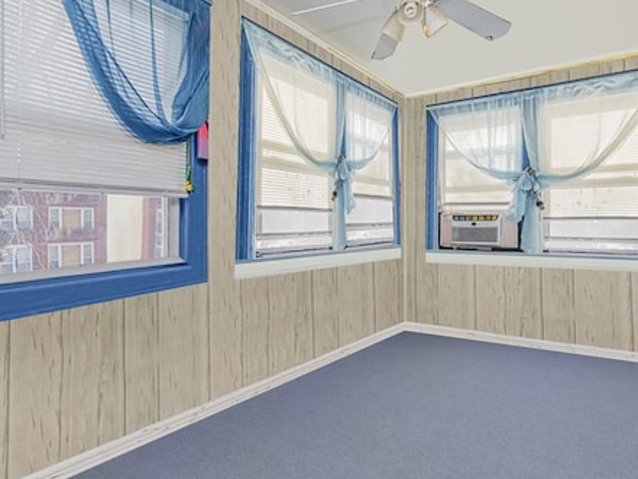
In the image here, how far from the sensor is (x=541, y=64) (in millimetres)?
4017

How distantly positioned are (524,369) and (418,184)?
212cm

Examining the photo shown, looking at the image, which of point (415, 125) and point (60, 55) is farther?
point (415, 125)

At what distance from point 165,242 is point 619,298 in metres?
3.70

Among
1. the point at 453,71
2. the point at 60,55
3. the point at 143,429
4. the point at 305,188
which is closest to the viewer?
the point at 60,55

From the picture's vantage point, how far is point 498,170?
433cm

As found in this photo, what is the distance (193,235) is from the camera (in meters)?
2.61

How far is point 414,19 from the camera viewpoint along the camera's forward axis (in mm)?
2188

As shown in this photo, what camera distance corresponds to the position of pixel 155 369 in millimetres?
2425

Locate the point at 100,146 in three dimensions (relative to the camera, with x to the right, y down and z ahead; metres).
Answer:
(-1.05, -0.45, 2.14)

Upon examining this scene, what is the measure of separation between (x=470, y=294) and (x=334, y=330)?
1.61 meters

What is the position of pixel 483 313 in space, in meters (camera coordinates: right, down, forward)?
(1.61, 0.72, 4.52)

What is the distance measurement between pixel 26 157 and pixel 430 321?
3.98 metres

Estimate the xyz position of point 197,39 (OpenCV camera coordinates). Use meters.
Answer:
(-0.70, -1.14, 2.54)

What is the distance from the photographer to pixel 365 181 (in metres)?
4.28

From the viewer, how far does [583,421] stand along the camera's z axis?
8.69 ft

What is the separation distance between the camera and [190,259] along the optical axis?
2.59 m

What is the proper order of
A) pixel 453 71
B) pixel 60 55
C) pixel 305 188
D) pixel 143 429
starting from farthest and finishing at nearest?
1. pixel 453 71
2. pixel 305 188
3. pixel 143 429
4. pixel 60 55

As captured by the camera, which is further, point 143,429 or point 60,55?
point 143,429

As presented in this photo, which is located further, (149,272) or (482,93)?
(482,93)

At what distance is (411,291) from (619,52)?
2.84 m

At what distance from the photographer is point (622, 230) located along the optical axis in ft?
12.8

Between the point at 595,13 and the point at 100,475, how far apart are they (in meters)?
4.06
